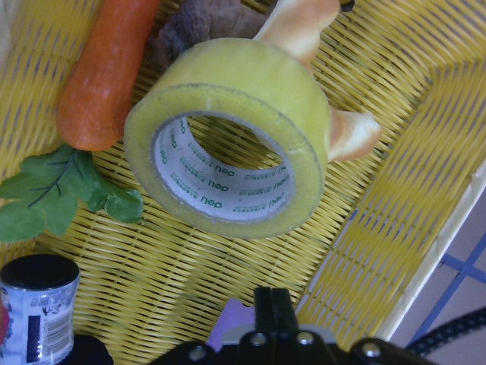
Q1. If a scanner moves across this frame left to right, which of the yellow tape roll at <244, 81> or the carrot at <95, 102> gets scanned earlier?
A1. The carrot

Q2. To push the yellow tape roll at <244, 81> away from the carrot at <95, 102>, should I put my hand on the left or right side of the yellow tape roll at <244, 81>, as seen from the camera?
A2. Left

